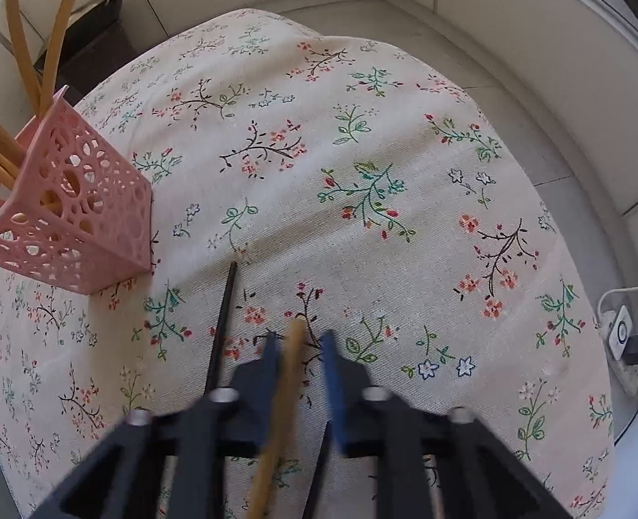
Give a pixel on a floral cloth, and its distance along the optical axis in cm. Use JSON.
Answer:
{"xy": [397, 175], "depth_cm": 14.8}

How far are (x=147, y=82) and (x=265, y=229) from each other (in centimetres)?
25.4

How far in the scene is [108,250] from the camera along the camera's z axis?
4.47 inches

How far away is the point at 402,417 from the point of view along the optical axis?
0.223 ft

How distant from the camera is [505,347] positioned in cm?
11.1

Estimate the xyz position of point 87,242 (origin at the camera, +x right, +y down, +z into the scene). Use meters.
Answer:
(-0.109, -0.010, 0.100)

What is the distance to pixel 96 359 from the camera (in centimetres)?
13.2

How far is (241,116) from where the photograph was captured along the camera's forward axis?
181mm

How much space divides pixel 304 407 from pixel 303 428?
0.010 meters

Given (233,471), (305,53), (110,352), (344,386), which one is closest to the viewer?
(344,386)

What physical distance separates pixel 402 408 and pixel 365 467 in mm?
59

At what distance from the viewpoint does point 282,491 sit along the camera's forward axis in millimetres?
100

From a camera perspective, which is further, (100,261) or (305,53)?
(305,53)

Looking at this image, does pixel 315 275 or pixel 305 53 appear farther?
pixel 305 53

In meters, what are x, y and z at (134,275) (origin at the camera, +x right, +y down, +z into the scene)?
(-0.114, 0.009, 0.147)

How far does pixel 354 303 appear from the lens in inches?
5.06

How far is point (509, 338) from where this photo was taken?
0.367 ft

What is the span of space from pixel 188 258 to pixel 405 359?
4.87 inches

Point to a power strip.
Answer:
(621,336)
